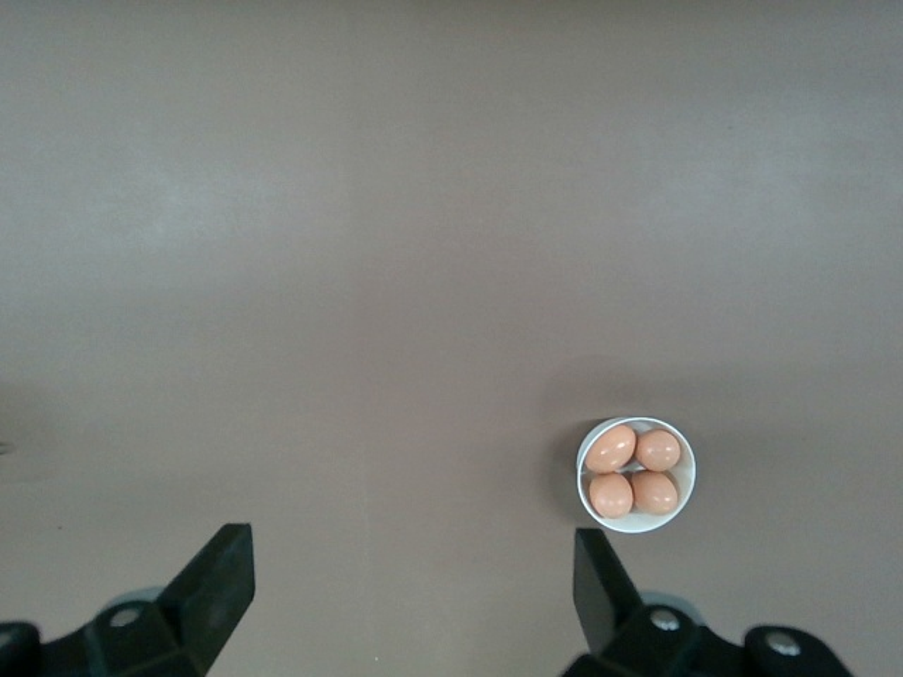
Query: Compared with the white bowl near (635, 522), is the smooth orange-brown egg near (610, 452) the object that calls for a wider grip from the robot hand?
Result: No.
Query: If the white bowl near (635, 522) gets towed away from the middle of the image, which side goes last, left or right?
Result: Left.
Query: From a fixed spot the same distance from both, which of the white bowl near (635, 522) or the smooth orange-brown egg near (610, 452) would need less zoom to fill the frame?
Result: The white bowl.
